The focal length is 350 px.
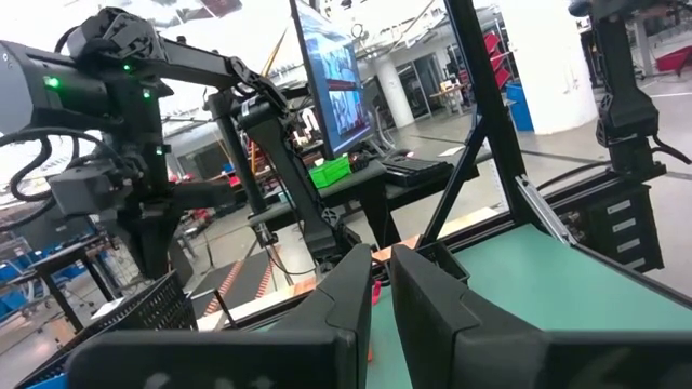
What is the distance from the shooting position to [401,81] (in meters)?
4.776

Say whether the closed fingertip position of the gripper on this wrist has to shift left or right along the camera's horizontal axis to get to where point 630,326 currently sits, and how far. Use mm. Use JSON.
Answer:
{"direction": "right", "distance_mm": 301}

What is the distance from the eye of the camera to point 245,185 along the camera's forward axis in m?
1.074

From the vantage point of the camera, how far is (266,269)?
10.443 feet

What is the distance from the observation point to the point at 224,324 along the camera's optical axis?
1.559 feet

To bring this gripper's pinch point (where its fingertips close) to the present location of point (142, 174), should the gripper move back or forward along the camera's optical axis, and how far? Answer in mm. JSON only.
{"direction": "forward", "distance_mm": 243}

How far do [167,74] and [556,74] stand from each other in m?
3.614

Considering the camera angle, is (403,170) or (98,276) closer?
(403,170)

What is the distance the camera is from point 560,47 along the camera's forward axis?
3.083 m

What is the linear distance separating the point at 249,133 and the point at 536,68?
3425mm

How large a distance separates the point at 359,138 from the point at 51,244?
12.398ft

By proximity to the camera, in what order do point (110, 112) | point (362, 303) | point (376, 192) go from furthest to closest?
point (376, 192) → point (110, 112) → point (362, 303)

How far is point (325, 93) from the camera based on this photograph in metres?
0.903

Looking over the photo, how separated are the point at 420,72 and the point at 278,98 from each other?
4552 mm

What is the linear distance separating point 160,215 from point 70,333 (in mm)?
3998

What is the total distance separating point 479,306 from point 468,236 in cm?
65.3

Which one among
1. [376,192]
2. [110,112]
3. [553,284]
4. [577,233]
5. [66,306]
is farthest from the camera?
[66,306]

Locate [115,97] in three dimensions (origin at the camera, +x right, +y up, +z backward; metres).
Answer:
(-0.233, 0.099, -0.345)

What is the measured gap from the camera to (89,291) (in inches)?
144.47

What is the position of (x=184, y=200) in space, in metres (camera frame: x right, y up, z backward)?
(-0.171, -0.003, -0.361)

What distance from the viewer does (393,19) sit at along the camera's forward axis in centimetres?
461.5

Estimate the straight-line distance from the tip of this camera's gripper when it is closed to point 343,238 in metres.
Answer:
0.548

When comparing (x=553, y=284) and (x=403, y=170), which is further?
(x=403, y=170)

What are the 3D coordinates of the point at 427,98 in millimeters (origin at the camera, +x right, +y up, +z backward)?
(1076, 1349, -4781)

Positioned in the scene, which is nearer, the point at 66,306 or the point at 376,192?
the point at 376,192

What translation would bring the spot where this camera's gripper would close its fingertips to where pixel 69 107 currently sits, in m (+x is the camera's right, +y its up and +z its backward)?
(-0.257, 0.099, -0.196)

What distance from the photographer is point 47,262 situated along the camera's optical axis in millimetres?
3174
